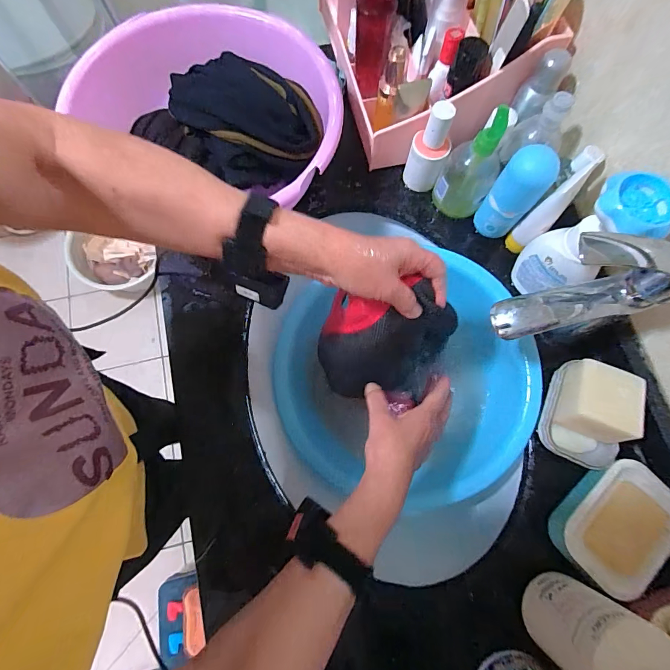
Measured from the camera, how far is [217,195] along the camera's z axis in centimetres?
26.8

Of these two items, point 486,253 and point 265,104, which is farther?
point 486,253

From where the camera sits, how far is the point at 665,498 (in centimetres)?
39.1

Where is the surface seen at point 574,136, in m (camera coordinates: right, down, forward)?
(0.298, -0.246, 0.448)

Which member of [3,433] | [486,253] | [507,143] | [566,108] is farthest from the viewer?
[486,253]

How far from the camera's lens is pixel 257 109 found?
42.8 centimetres

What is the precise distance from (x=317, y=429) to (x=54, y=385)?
31.5 cm

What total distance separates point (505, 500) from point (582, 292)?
276 mm

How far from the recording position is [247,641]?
251mm

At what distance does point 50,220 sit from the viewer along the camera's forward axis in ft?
0.839

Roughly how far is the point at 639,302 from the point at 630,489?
0.211 m

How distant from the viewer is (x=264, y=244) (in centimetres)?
27.8

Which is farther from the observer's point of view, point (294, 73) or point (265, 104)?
point (294, 73)

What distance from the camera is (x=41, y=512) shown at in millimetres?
188

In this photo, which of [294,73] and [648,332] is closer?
[648,332]

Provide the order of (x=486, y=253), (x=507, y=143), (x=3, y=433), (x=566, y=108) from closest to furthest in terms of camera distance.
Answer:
(x=3, y=433) < (x=566, y=108) < (x=507, y=143) < (x=486, y=253)

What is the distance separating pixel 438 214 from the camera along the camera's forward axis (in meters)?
0.533

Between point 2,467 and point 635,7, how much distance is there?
0.627 meters

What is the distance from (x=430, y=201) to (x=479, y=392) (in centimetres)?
28.5

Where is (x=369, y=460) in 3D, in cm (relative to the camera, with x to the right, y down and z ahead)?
(3.3, 12.1, 34.8)

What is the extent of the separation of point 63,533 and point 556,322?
0.409m

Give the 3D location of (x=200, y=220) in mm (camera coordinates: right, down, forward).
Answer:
(-99, -84, 265)

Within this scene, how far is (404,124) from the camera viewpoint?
1.525ft
